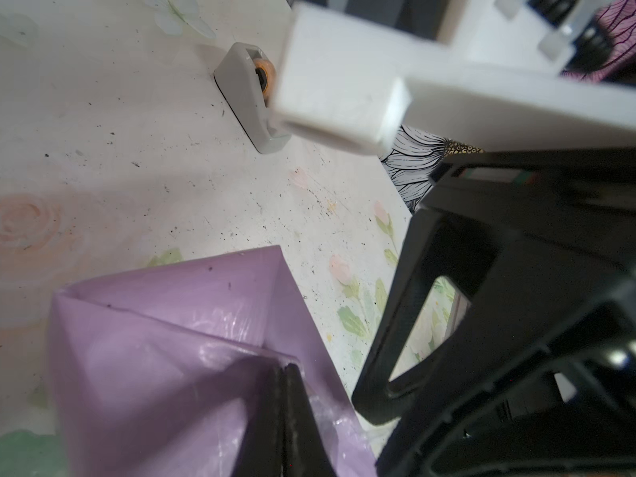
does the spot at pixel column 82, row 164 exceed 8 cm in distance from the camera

Yes

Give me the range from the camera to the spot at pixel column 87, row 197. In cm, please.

18.0 cm

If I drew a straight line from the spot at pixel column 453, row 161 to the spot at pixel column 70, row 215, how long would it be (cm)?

23.6 cm

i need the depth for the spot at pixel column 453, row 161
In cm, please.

11.6 cm

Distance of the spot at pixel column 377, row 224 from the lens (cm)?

48.5 cm

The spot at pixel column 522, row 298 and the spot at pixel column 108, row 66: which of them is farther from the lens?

The spot at pixel column 108, row 66

